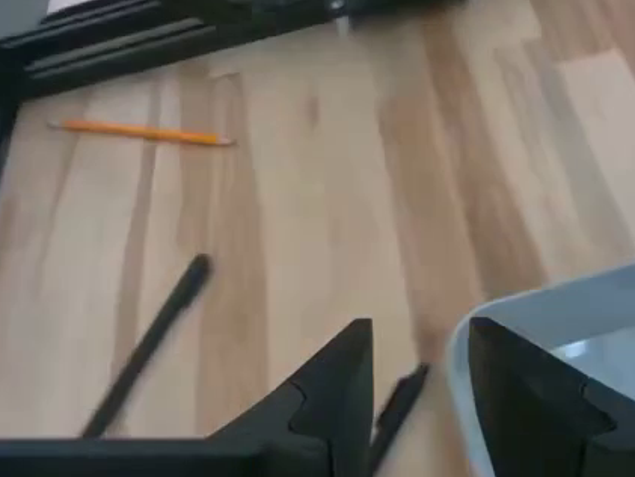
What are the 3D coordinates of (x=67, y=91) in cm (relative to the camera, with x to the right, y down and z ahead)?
(-22.5, -13.3, 47.3)

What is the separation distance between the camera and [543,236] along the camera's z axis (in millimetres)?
279

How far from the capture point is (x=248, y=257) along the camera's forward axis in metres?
0.332

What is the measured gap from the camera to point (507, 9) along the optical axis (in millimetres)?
370

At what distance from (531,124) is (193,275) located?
246 mm

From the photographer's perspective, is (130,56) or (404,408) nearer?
(404,408)

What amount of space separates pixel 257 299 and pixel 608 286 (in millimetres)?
202

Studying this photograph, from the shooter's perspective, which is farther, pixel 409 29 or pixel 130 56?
pixel 130 56

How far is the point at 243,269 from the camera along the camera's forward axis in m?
0.329

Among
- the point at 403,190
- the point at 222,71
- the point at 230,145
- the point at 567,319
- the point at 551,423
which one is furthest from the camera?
the point at 222,71

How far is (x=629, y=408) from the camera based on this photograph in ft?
0.197

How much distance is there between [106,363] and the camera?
0.326 meters

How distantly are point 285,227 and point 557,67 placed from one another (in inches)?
8.76

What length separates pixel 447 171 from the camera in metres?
0.319

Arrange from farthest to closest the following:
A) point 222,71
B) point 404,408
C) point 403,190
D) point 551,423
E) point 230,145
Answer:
point 222,71 > point 230,145 > point 403,190 > point 404,408 > point 551,423

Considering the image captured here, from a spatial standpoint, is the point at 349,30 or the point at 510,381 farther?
the point at 349,30

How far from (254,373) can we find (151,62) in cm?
30.1

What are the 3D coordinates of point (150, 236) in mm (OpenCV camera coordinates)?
(-118, -1, 366)

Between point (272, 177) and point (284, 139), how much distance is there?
3.4 cm

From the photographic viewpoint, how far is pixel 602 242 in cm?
26.7

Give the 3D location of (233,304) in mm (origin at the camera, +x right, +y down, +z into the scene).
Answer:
(-53, 42, 320)

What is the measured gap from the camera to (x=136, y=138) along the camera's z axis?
41.8cm

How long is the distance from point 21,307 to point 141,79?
0.213 metres
